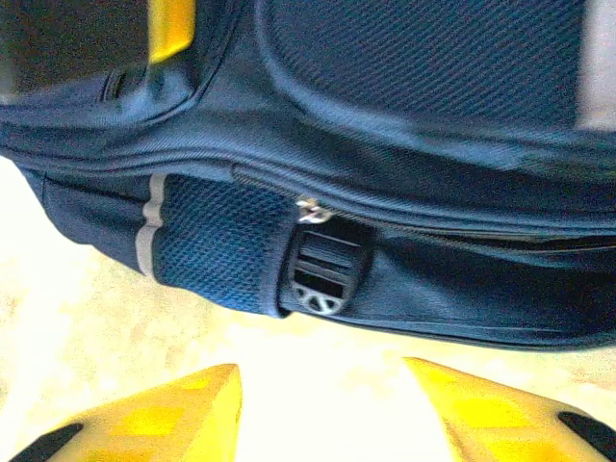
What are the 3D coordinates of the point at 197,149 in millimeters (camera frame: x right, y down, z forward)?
(-42, -31, 140)

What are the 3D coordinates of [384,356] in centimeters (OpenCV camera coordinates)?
(3.7, 6.3, 18.8)

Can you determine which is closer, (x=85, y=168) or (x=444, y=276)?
(x=444, y=276)

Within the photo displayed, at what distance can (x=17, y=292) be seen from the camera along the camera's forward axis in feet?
1.125

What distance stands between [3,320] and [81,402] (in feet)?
0.458

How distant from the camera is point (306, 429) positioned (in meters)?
0.195

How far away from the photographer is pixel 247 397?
0.215 meters

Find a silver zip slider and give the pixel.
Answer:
(309, 210)

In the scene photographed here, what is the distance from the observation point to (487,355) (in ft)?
0.554

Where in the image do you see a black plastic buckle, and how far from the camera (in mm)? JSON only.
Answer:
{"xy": [322, 279], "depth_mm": 155}

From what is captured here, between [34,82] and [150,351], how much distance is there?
0.215 m

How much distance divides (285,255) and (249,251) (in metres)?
0.018

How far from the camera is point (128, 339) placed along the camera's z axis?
26.7 centimetres

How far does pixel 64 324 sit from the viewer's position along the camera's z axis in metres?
0.301

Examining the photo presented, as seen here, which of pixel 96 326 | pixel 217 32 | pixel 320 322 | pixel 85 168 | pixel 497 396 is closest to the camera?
pixel 497 396

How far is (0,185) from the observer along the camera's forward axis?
1.324 feet

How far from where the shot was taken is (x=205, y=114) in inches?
5.42

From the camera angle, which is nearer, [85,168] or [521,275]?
[521,275]

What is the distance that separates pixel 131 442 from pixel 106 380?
0.249 m
